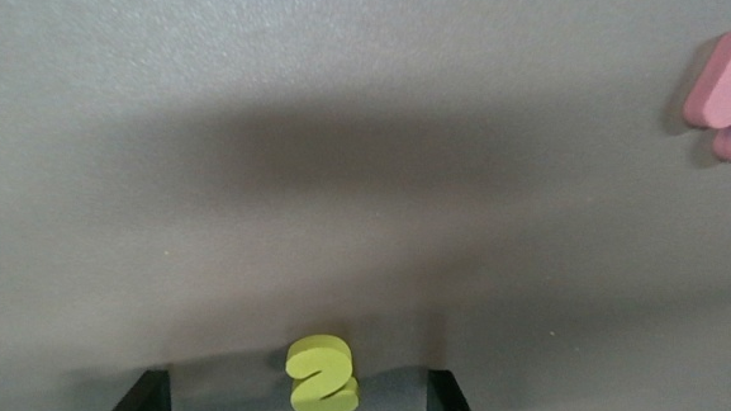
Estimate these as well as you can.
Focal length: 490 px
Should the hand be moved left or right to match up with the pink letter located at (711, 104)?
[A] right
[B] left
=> [A] right
